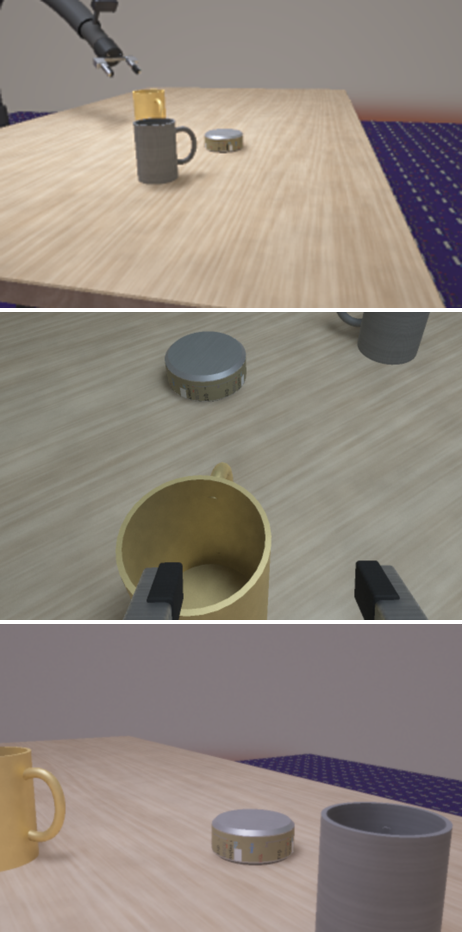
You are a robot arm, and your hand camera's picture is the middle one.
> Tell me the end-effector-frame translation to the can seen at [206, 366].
left 4.5 cm, up 5.9 cm and forward 29.2 cm
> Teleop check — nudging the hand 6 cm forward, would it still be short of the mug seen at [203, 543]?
yes
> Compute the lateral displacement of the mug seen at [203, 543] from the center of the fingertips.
left 3.6 cm
